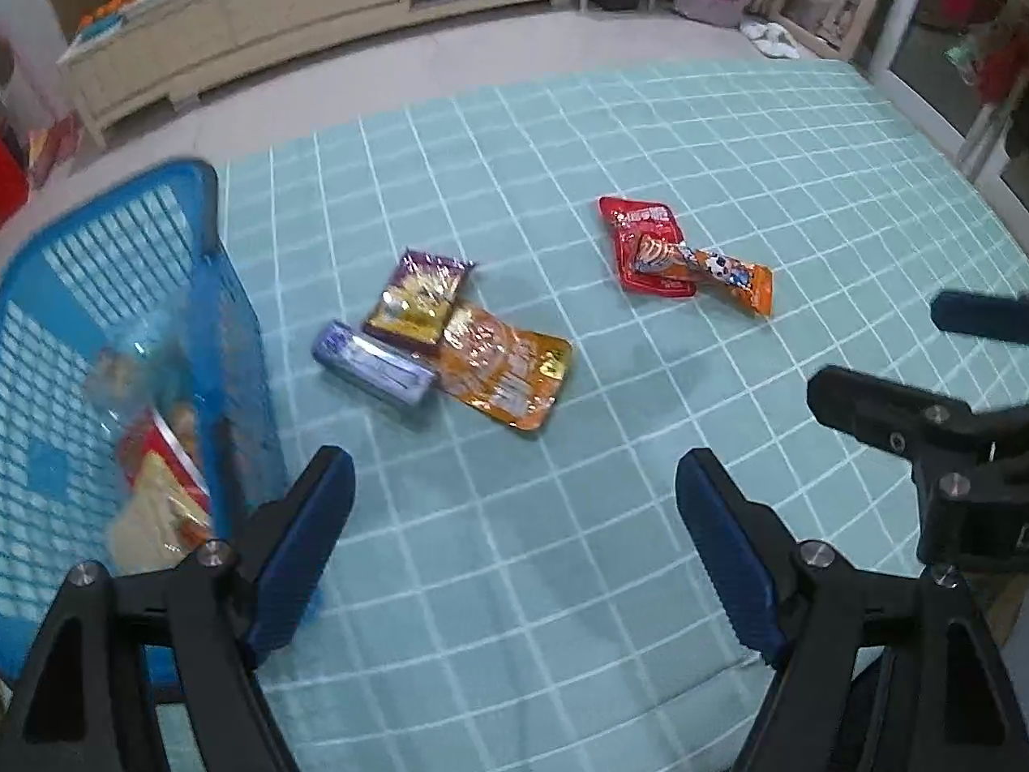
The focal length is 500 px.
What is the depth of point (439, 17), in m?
1.399
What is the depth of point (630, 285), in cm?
33.0
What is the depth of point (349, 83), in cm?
120.6
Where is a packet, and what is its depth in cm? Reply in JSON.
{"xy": [502, 371], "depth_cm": 29.8}
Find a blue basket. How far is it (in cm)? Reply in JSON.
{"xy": [155, 210], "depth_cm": 23.6}
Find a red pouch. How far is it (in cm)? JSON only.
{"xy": [628, 220], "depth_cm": 36.0}
